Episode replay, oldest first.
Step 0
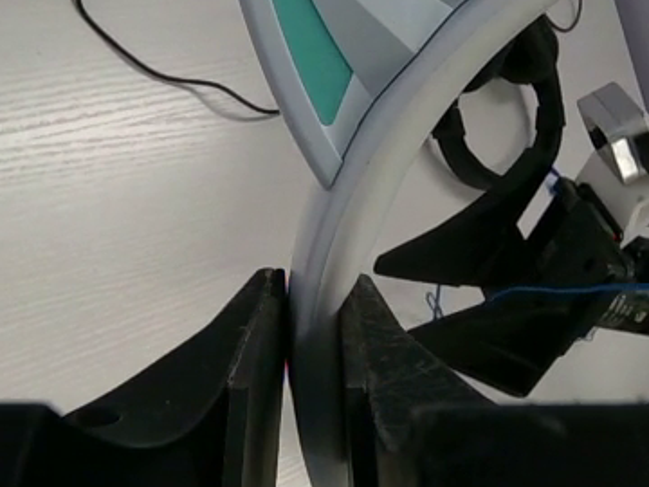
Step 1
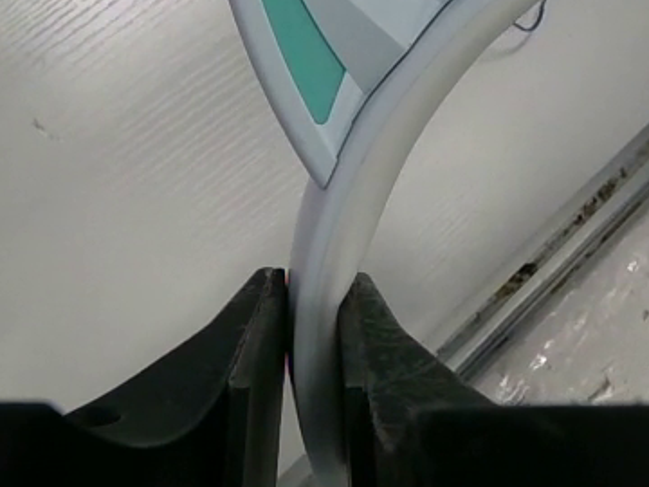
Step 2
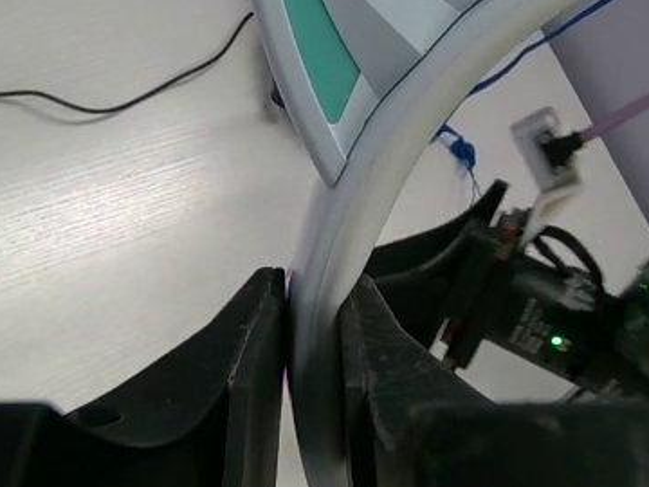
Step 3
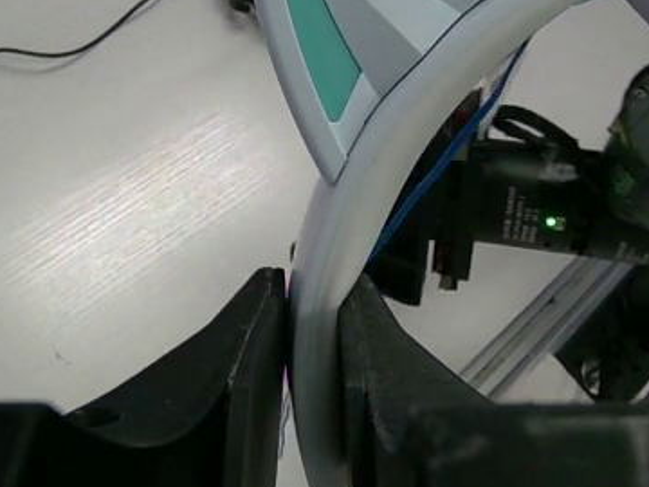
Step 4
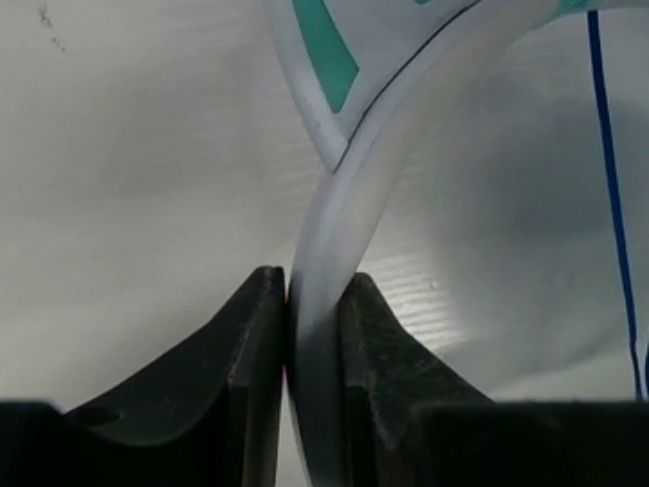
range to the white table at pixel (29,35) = 0.193 metres
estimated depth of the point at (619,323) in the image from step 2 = 0.354 metres
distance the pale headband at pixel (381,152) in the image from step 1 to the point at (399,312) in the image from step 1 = 0.234 metres
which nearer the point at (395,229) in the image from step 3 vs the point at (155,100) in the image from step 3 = the point at (395,229) in the image from step 3
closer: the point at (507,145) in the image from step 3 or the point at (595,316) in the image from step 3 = the point at (507,145) in the image from step 3
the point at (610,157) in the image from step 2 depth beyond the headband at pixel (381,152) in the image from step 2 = 0.687 metres
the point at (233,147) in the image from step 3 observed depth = 0.560 metres
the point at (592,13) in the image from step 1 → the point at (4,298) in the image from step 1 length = 0.320 metres
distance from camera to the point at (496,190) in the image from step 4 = 0.225 metres
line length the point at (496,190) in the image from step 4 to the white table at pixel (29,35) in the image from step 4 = 0.146 metres
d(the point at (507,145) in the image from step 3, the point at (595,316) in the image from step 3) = 0.292 metres
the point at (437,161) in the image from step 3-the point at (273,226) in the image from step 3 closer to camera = the point at (437,161) in the image from step 3
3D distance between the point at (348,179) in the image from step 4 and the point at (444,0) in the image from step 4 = 0.034 metres
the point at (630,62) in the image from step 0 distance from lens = 0.835 metres
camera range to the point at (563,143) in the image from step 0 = 0.732 metres
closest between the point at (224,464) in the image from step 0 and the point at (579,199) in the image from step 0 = the point at (224,464) in the image from step 0
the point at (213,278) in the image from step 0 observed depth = 0.487 metres
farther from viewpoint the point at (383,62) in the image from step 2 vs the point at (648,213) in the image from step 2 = the point at (648,213) in the image from step 2
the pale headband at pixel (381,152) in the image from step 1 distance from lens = 0.116 metres
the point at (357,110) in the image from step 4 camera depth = 0.116 metres
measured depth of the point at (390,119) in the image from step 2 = 0.115 metres
